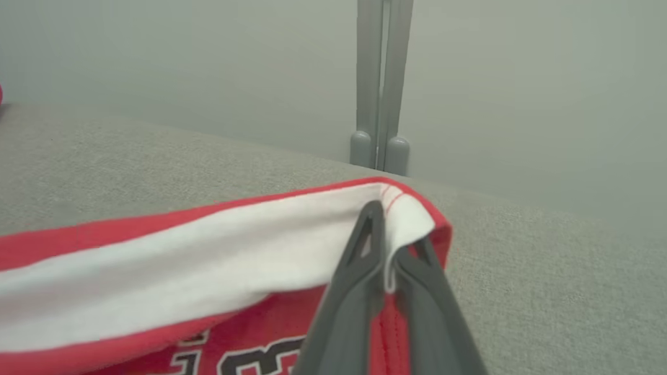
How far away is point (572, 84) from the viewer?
461 millimetres

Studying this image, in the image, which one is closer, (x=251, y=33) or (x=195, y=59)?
(x=251, y=33)

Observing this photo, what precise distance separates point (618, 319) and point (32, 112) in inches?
23.63

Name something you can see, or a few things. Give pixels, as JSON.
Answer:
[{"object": "leg hem", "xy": [412, 217]}]

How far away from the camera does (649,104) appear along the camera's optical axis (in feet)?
1.436

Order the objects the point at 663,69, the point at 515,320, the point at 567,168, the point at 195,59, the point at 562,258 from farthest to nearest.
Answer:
the point at 195,59 > the point at 567,168 > the point at 663,69 > the point at 562,258 > the point at 515,320

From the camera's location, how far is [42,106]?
447 mm

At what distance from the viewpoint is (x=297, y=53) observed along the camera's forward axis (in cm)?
58.9

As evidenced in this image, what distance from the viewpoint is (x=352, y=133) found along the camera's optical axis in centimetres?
64.7

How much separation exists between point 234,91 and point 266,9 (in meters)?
0.174

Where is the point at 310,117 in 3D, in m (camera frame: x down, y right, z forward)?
(-0.128, -0.040, 0.657)

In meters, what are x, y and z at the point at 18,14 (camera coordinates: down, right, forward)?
(-0.350, -0.633, 0.755)

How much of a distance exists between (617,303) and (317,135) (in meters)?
0.538

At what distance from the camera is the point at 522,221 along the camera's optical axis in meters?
0.293

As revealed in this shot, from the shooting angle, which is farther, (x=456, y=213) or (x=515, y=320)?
(x=456, y=213)

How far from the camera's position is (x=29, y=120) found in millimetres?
416

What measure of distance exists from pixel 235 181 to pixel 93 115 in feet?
0.735

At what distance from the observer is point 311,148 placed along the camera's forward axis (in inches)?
27.41
